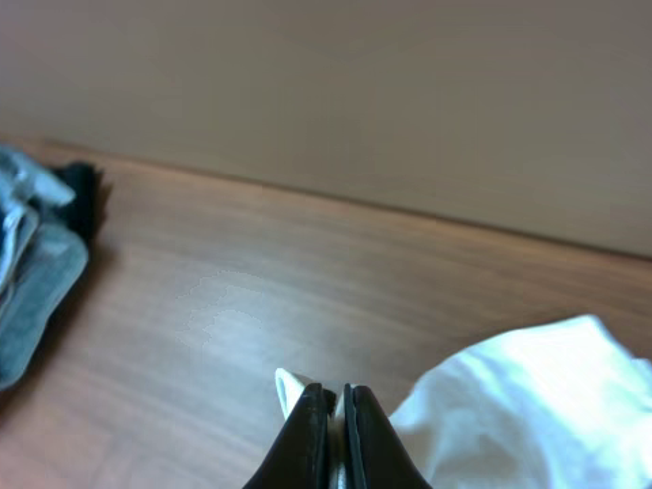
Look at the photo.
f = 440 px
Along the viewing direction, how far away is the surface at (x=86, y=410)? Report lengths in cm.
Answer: 44.1 cm
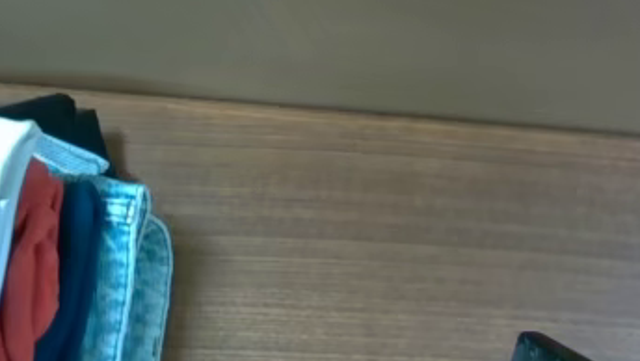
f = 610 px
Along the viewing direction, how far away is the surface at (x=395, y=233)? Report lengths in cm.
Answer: 41.9 cm
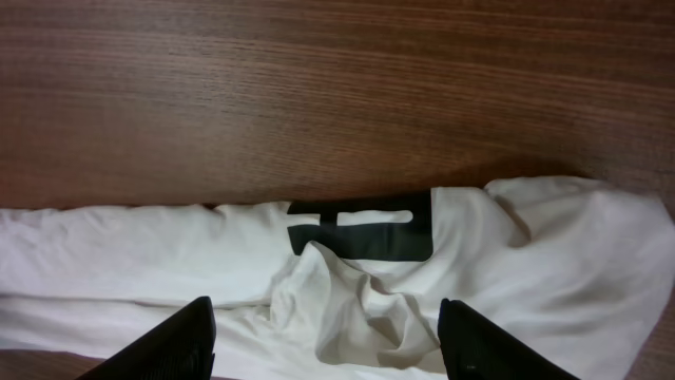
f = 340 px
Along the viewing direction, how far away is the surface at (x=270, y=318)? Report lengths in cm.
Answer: 24.0 cm
